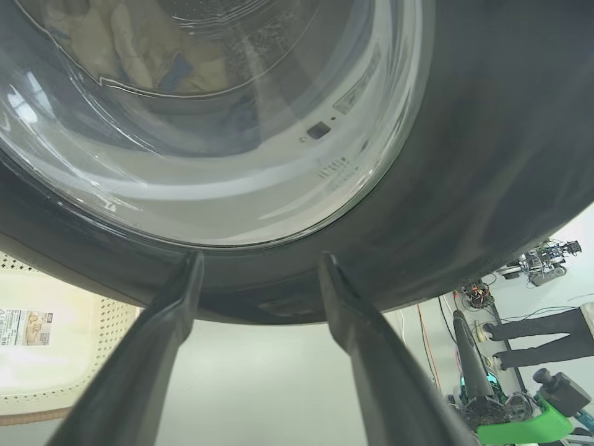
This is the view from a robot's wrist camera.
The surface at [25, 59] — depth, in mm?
Roughly 243 millimetres from the viewpoint.
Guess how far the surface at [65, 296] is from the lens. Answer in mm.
Approximately 479 millimetres.
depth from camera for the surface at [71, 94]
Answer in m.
0.287 metres.
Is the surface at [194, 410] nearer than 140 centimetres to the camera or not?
Yes.
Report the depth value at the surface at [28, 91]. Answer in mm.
About 247 millimetres.
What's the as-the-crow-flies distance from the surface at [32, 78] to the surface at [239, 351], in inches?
Close to 26.7 inches.
